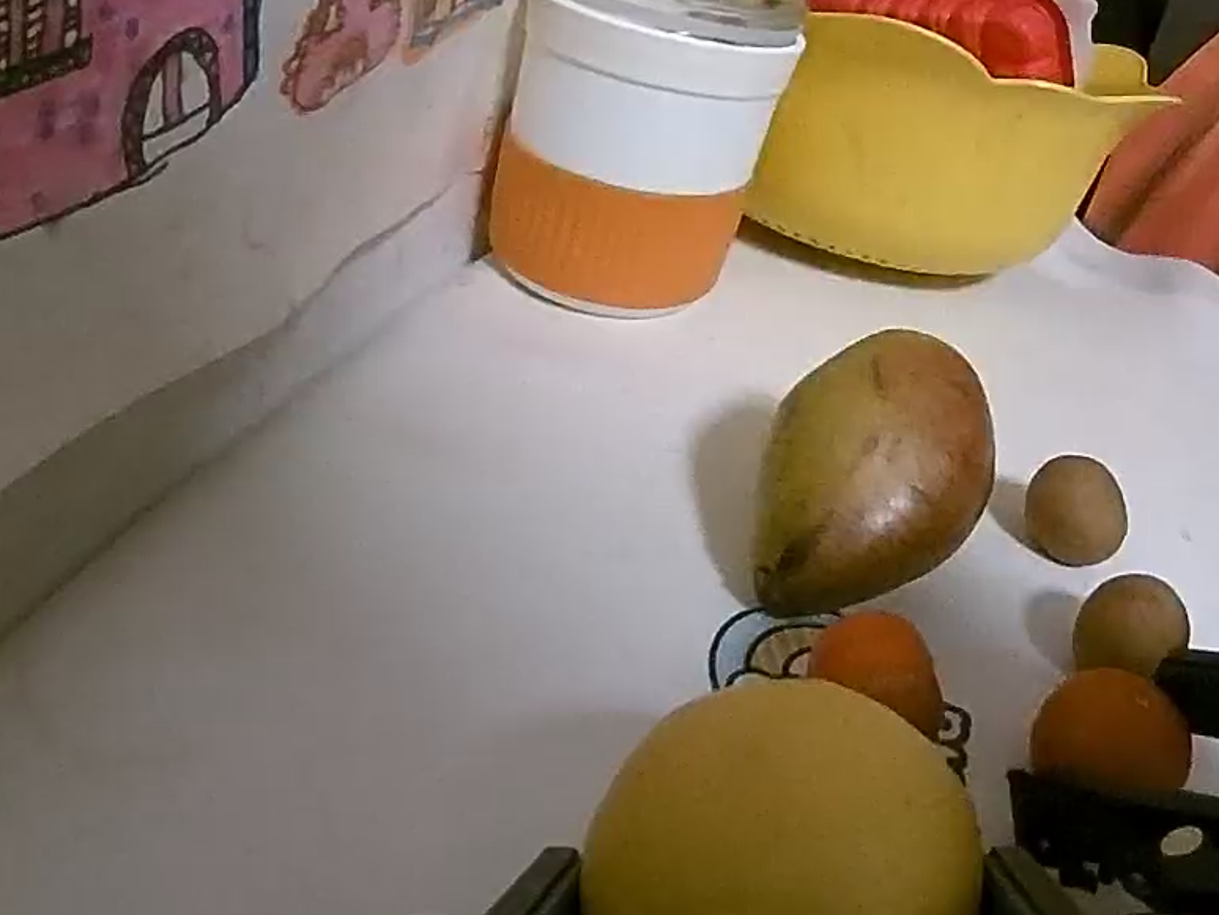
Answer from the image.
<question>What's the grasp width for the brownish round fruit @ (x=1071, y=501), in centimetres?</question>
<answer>2.7 centimetres</answer>
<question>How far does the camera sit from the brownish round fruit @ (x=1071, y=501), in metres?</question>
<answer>0.297 metres</answer>
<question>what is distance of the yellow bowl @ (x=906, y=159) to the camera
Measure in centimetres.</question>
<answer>38.0 centimetres</answer>
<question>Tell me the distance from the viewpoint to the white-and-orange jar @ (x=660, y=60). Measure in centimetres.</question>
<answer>29.6 centimetres</answer>
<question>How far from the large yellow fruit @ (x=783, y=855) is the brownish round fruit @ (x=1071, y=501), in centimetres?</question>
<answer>19.2 centimetres</answer>
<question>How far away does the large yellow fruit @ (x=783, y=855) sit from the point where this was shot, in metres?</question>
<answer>0.129 metres</answer>
